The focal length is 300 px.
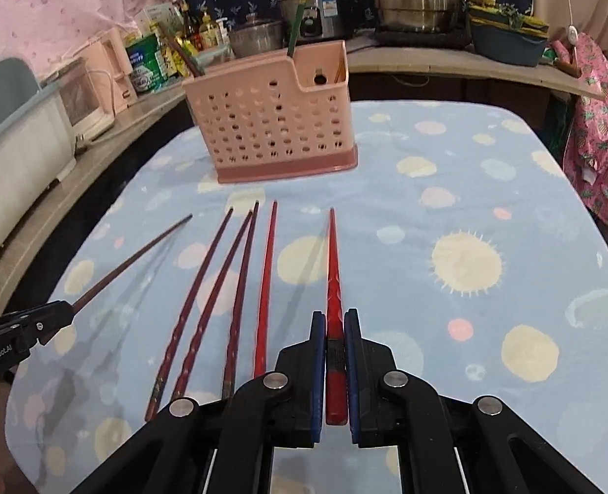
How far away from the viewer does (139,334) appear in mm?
252

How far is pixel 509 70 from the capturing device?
50.9cm

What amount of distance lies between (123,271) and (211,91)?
231mm

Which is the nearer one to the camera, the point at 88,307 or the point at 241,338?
the point at 241,338

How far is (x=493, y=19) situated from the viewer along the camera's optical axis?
0.478m

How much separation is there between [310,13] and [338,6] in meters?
0.099

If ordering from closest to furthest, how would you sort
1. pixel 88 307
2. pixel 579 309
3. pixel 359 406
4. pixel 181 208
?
pixel 359 406, pixel 579 309, pixel 88 307, pixel 181 208

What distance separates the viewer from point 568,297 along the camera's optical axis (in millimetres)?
177

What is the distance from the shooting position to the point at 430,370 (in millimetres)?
179

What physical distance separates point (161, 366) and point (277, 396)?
0.655 ft

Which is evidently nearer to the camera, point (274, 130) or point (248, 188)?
point (274, 130)

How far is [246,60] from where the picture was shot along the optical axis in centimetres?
32.3

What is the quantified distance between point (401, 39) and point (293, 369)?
900 millimetres

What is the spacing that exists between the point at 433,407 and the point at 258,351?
0.172 metres

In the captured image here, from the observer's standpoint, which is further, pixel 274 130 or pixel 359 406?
pixel 274 130

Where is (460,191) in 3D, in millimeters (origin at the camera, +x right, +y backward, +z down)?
(165, -288, -60)

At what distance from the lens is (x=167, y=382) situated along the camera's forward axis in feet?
0.701

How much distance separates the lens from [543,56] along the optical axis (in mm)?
627

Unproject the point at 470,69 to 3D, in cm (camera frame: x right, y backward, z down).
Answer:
(36.5, -52.4, -40.4)

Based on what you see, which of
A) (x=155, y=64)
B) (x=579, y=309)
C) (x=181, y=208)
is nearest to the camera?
(x=579, y=309)

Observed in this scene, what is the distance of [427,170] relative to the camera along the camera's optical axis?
1.060 feet

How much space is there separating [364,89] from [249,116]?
522mm

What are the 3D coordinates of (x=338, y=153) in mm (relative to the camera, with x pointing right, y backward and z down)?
(39, -344, -110)
